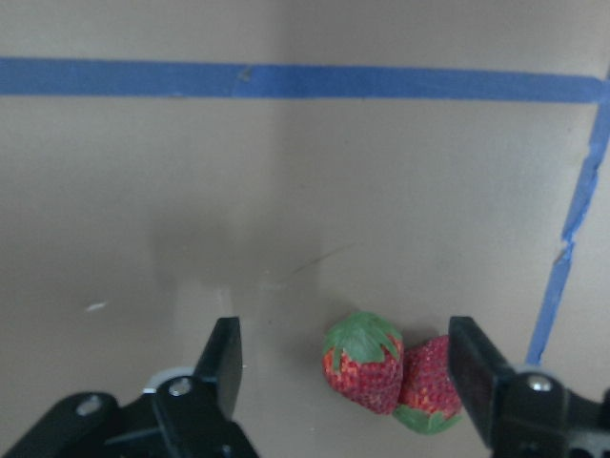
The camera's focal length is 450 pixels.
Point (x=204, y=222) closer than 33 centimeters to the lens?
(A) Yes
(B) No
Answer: (A)
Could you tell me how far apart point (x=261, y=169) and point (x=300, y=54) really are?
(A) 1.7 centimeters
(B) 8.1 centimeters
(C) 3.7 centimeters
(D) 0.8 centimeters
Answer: (C)
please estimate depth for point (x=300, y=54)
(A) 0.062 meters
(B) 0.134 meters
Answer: (B)
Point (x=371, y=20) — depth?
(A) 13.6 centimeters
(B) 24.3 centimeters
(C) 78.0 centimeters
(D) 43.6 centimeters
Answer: (A)
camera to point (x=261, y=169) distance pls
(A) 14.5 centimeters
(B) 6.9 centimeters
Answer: (A)
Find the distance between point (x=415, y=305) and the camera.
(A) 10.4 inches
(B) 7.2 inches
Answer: (B)
